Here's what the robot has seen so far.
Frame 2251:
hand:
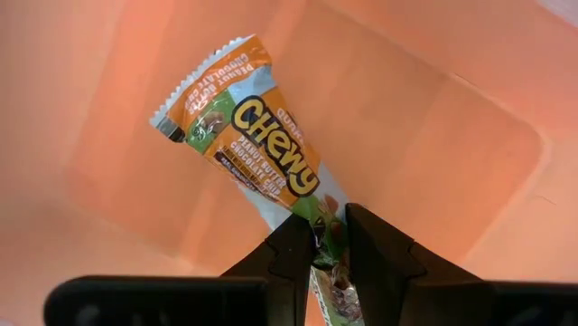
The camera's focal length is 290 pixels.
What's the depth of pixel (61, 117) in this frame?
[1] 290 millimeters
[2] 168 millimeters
2
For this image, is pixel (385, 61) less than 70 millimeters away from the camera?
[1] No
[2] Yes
1
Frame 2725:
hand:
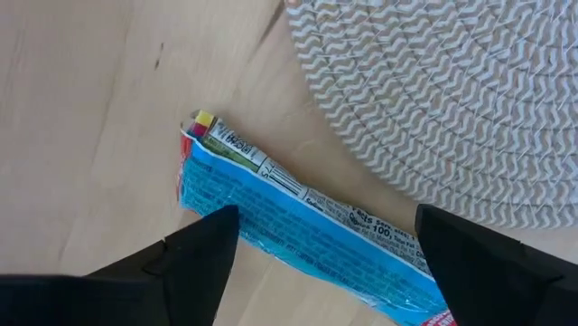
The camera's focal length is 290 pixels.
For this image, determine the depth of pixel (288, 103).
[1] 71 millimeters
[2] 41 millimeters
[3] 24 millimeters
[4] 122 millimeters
4
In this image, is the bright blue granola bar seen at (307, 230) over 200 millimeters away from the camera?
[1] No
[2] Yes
1
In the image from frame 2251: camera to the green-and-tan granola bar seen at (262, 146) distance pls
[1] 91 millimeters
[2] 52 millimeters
1
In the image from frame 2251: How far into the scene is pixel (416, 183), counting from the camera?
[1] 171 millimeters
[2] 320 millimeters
1
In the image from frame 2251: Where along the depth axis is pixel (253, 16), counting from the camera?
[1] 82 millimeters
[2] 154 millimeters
2
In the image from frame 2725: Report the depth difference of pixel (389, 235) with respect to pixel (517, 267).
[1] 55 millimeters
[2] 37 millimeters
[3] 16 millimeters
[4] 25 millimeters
1
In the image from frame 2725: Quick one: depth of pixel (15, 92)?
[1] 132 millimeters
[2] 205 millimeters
1
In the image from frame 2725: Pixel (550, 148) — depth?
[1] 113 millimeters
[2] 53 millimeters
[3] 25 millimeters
1
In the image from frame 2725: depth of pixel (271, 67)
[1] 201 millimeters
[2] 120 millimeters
2
